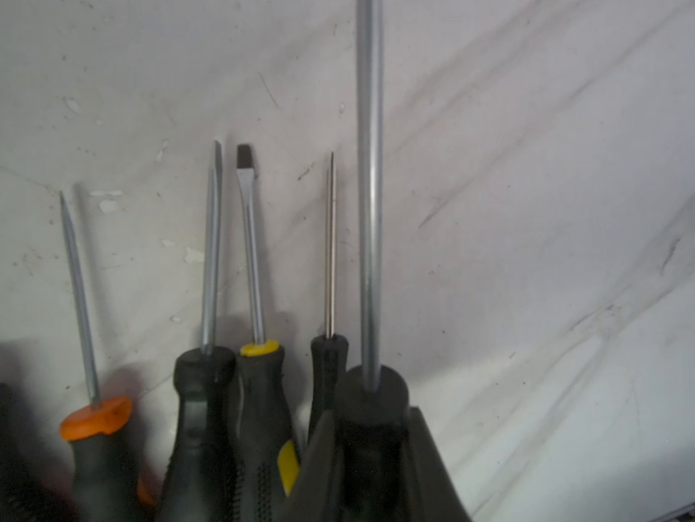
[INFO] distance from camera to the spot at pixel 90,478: 11.1 centimeters.
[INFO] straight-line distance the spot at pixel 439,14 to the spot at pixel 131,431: 20.6 centimeters.
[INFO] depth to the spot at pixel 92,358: 12.6 centimeters.
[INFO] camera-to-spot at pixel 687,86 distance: 14.1 centimeters.
